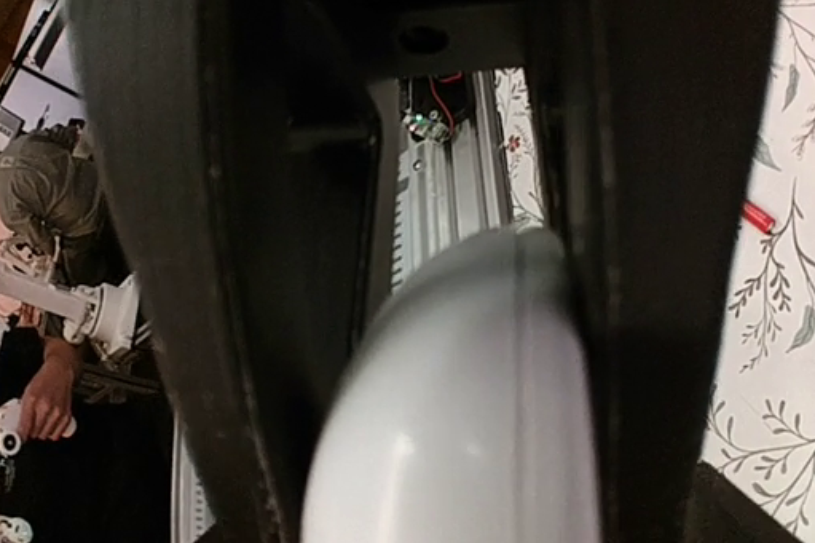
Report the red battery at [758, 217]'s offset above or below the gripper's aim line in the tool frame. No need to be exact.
down by 3 cm
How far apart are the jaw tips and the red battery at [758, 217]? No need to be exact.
about 25 cm
